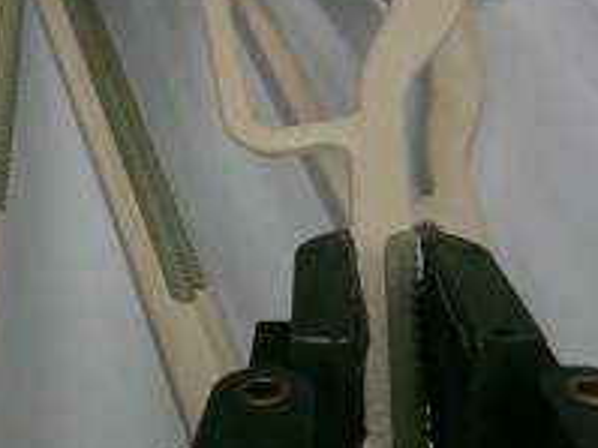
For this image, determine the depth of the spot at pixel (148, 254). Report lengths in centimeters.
17 centimeters.
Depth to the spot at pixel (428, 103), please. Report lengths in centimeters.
20 centimeters.
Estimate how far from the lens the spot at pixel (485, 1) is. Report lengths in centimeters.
23 centimeters.
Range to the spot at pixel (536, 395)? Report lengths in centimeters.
7 centimeters.
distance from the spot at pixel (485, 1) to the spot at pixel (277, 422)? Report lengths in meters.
0.20 meters.
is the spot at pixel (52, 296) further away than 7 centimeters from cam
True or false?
True.
